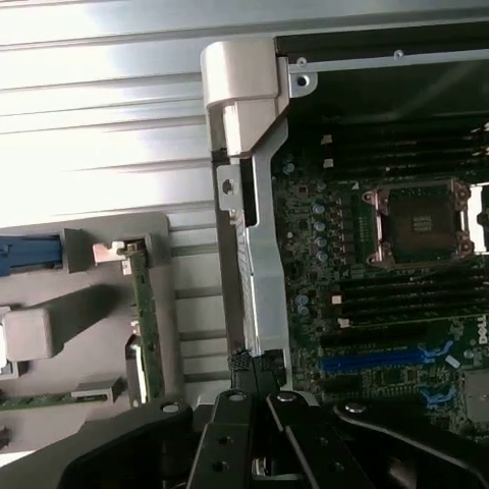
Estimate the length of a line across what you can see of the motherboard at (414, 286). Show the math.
Physical size ~ 25.7 cm
Opposite edges: (414, 121), (414, 409)
Size in the image = 409 - 121 = 288 px
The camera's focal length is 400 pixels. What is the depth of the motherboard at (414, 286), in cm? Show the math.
Depth = focal length * physical size / size in the image = 400 * 25.7 / 288 = 35.7 cm
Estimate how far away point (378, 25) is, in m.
0.359
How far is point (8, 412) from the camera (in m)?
0.336
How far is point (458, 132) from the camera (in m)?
0.350
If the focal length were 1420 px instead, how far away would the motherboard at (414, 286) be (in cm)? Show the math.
Depth = focal length * physical size / size in the image = 1420 * 25.7 / 288 = 126.7 cm
